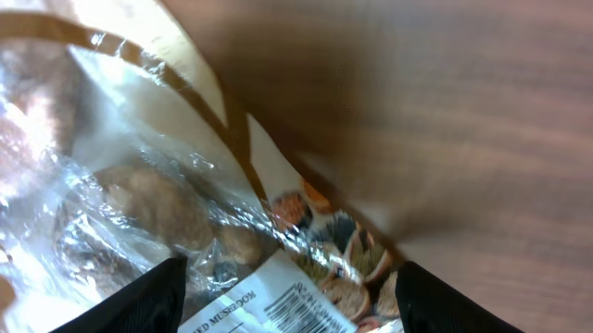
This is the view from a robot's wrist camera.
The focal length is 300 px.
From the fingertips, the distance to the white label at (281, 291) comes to 0.4 in.
